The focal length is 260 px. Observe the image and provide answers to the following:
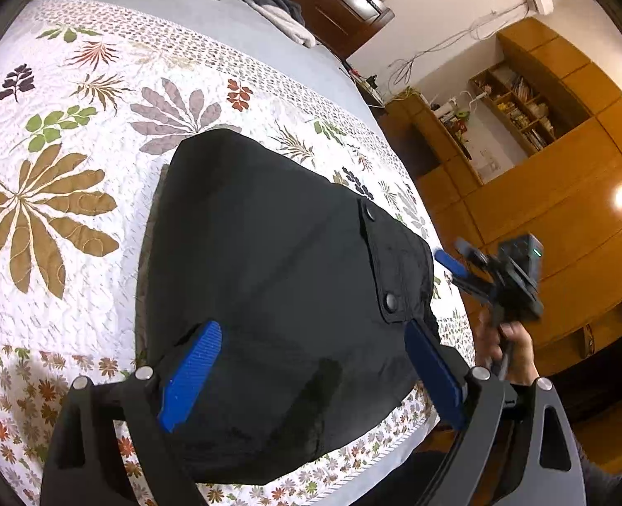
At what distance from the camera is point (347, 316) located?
0.596 feet

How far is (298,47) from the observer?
79.4cm

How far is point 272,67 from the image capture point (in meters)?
0.504

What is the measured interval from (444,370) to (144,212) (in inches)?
8.40

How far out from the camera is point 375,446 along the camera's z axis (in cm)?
19.8

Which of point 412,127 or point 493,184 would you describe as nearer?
point 493,184

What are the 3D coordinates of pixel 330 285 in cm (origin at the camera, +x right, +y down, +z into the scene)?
(1.4, 2.3, 18.3)

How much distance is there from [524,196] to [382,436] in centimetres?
178.9

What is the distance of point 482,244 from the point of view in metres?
1.455

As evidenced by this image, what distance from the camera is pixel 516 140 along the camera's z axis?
1700mm

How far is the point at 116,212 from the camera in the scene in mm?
148

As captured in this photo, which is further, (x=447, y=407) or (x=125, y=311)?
(x=125, y=311)

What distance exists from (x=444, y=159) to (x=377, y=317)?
197.0 cm

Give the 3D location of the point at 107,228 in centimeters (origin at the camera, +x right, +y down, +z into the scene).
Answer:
(-14.4, -1.7, 13.7)

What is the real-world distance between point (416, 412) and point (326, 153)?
43.7 centimetres

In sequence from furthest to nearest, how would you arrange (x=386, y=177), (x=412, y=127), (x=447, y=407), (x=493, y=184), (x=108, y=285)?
(x=412, y=127) > (x=493, y=184) > (x=386, y=177) > (x=108, y=285) > (x=447, y=407)

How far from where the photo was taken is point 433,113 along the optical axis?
179.7 cm
